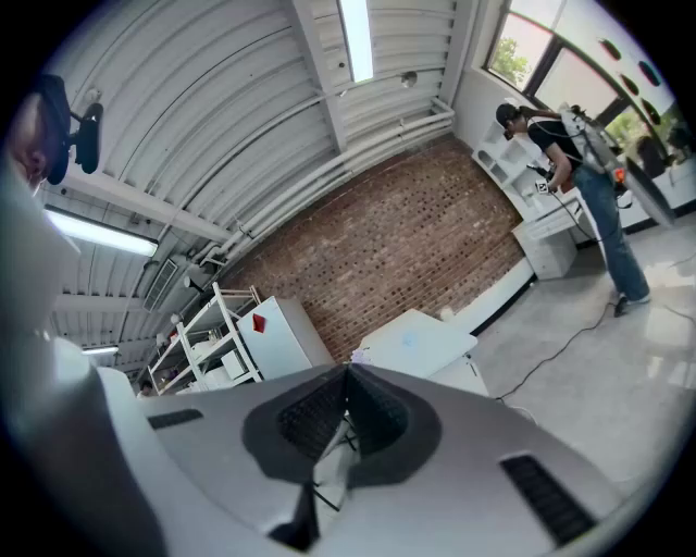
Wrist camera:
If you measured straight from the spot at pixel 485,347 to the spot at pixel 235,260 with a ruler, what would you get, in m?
3.506 metres

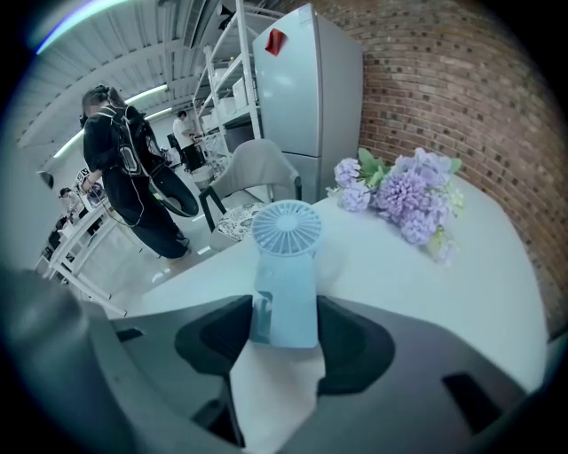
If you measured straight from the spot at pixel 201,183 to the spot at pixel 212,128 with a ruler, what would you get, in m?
0.941 metres

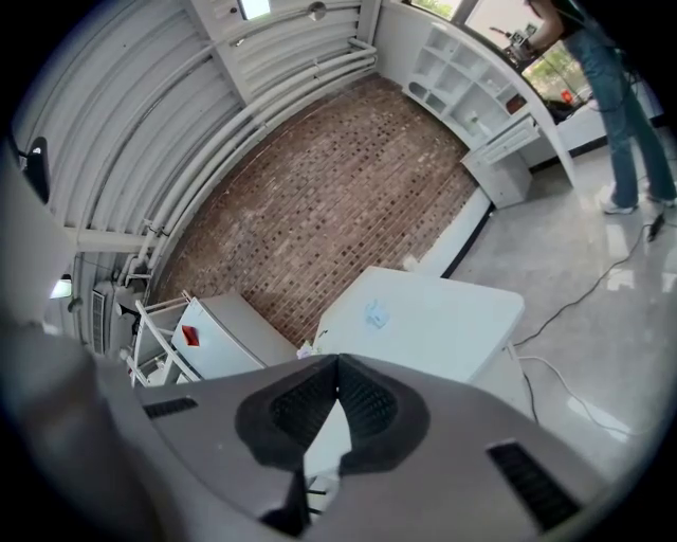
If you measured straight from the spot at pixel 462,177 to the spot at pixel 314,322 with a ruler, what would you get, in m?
2.504 metres

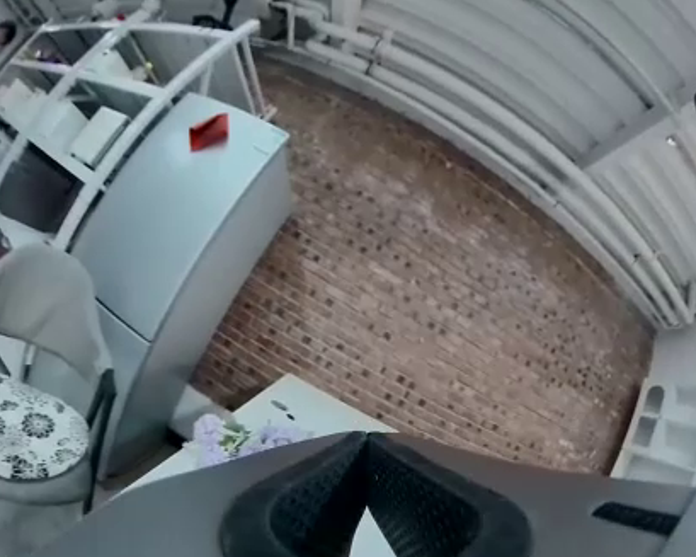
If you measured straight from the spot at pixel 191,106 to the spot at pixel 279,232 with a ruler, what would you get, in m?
0.783 metres

